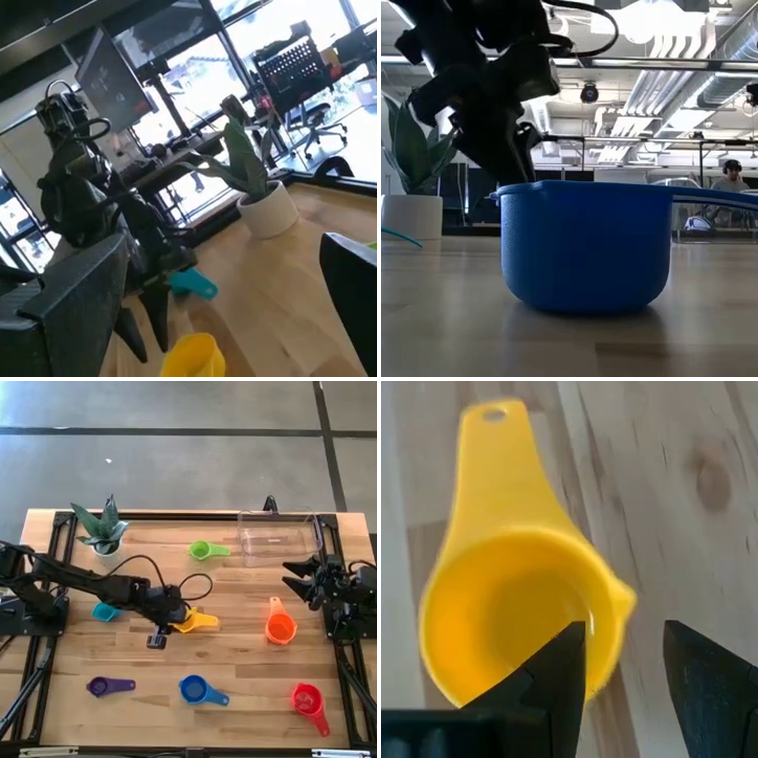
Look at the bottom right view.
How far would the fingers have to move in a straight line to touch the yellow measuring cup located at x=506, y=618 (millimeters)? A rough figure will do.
64
